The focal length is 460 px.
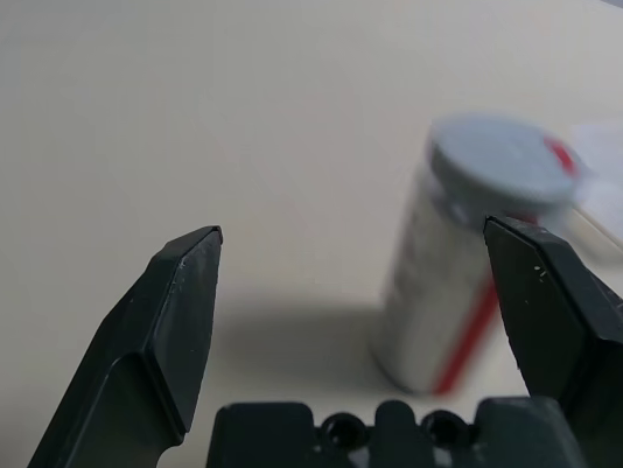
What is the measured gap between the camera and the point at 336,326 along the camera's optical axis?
0.23 m

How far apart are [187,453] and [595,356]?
0.495 ft

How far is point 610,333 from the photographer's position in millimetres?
74

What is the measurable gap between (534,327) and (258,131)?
0.29m

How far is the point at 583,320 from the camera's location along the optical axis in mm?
78

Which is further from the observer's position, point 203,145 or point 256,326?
point 203,145

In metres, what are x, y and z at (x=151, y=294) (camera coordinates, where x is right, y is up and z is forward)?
(-0.031, -0.012, 0.090)

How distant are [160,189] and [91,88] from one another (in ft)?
0.49

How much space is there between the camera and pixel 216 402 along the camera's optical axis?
19.2 cm

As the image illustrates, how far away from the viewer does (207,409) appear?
189 millimetres

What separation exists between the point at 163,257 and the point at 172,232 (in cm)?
16.5

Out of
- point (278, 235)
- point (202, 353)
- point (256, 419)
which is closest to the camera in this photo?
point (256, 419)

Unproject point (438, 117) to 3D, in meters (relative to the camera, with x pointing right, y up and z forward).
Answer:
(0.112, 0.103, 0.397)

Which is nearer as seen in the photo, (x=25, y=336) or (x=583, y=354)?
(x=583, y=354)

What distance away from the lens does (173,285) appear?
0.09 meters

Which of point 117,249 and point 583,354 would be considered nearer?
point 583,354

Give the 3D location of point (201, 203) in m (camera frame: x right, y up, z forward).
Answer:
(-0.066, 0.019, 0.280)

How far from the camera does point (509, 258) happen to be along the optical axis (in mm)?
108

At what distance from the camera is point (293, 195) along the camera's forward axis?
0.982ft

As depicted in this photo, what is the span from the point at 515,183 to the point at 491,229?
0.074ft

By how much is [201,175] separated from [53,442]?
0.814 ft

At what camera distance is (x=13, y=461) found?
165 mm

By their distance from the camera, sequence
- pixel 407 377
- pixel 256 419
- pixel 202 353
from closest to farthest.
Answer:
pixel 256 419 → pixel 202 353 → pixel 407 377
